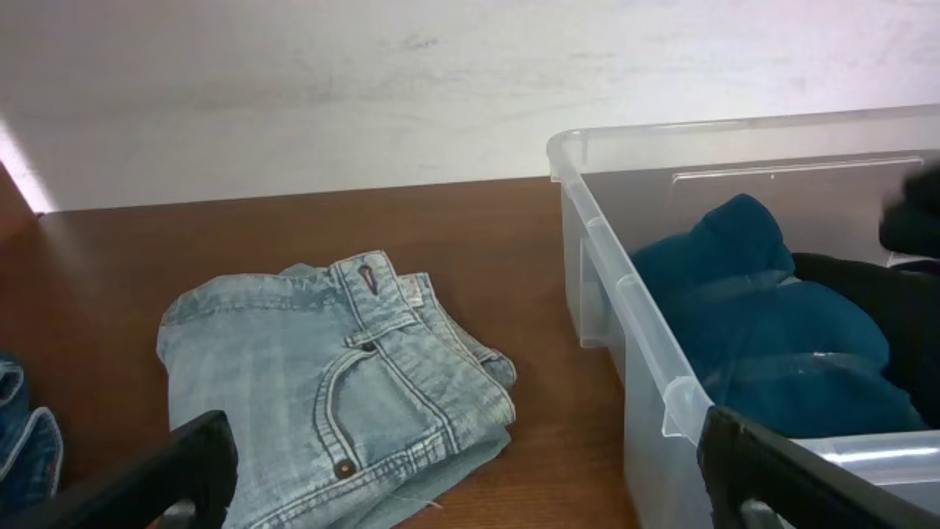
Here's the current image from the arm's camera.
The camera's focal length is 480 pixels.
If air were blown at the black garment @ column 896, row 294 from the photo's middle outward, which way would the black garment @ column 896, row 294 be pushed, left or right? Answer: Right
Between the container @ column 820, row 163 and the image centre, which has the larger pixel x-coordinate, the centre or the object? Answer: The object
